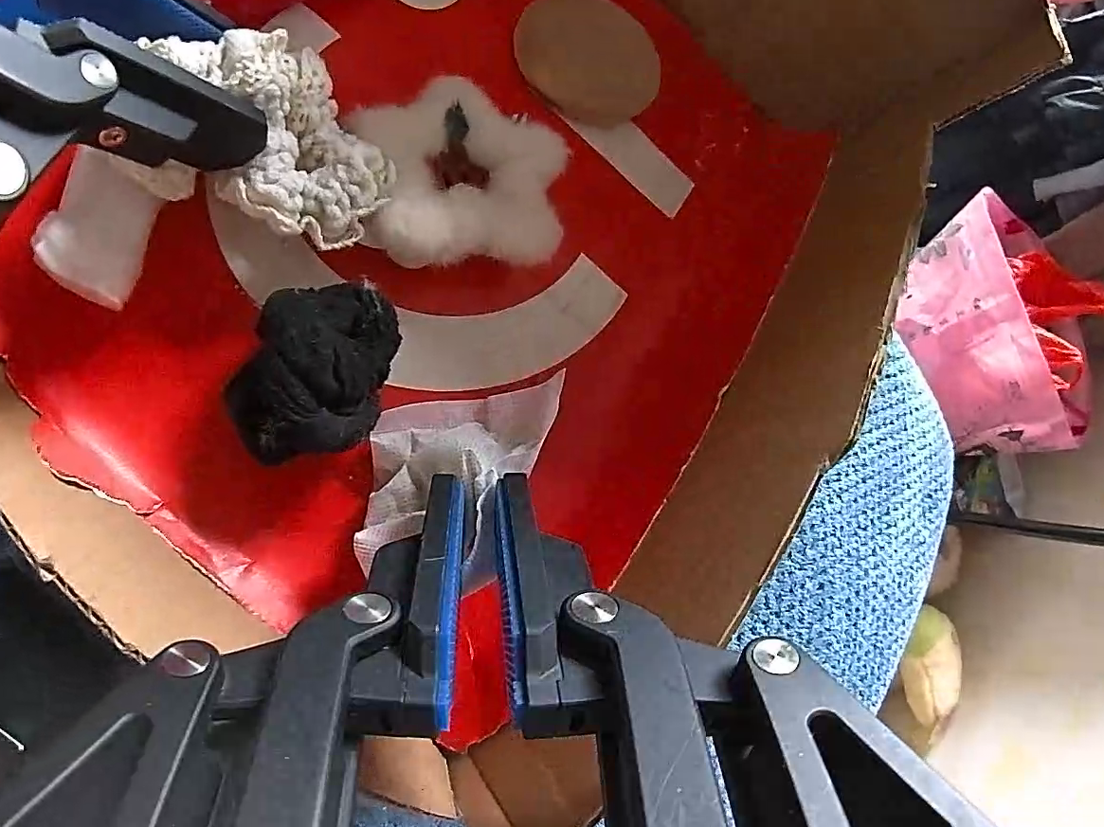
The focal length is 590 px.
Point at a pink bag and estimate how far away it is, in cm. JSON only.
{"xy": [965, 323], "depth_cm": 48.8}
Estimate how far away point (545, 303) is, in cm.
16.6
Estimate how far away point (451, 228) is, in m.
0.14
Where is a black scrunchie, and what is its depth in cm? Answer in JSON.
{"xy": [307, 391], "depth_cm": 11.4}
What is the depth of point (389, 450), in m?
0.14
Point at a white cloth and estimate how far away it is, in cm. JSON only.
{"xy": [470, 439], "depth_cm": 14.2}
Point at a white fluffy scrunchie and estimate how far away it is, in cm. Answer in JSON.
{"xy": [317, 177], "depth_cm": 12.3}
